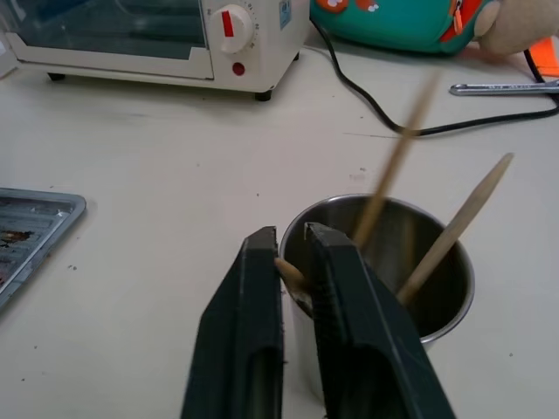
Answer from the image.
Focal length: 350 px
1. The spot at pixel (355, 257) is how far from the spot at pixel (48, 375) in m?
0.188 metres
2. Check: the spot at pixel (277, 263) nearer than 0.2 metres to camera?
yes
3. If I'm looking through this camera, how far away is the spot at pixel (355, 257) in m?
0.075 metres
